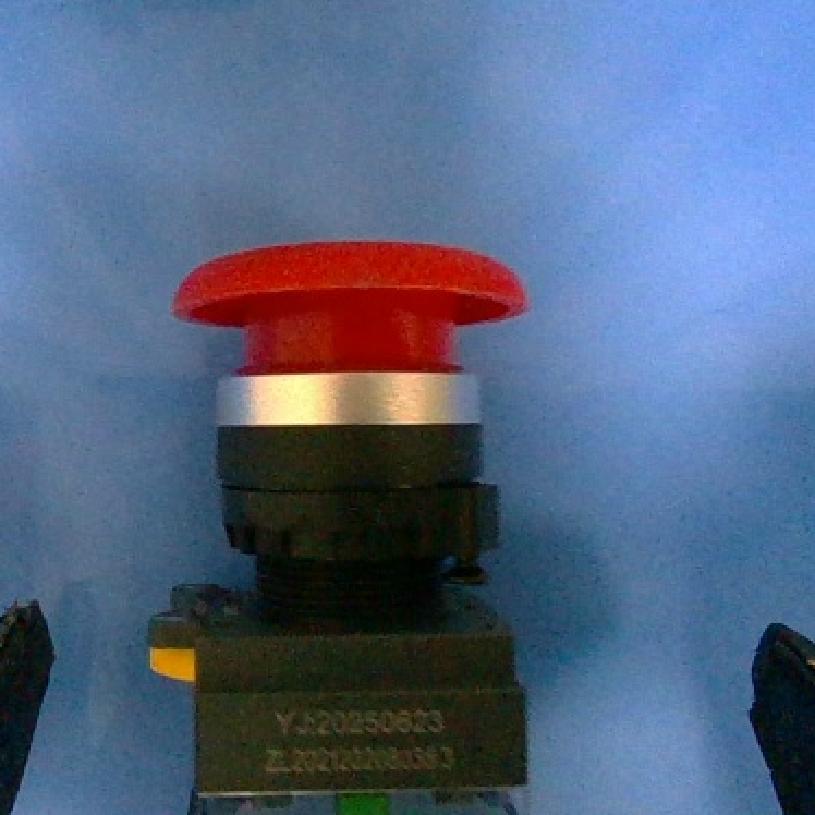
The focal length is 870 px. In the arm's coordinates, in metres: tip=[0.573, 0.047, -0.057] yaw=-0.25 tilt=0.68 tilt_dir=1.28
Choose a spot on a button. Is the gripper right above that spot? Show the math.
Button: pixel (349, 550)
Spot straight below the gripper: (384, 616)
Offset right in the image ~ -0.006 m
Offset up in the image ~ 0.008 m
Image right, in the arm's axes = (cos(yaw), sin(yaw)) = (cos(-0.25), sin(-0.25)) = (0.969, -0.247)
Image up, in the arm's axes = (-sin(yaw), cos(yaw)) = (0.247, 0.969)
Move = offset right * image right + offset up * image up = -0.006 * (0.969, -0.247) + 0.008 * (0.247, 0.969) = (-0.004, 0.009) m
New position = tip + move = (0.573, 0.047) + (-0.004, 0.009) = (0.569, 0.056) m
Length of the move = sqrt((-0.004)**2 + 0.009**2) = 0.010 m
Lined up (within 0.02 m)? 0.010 < 0.02, so yes
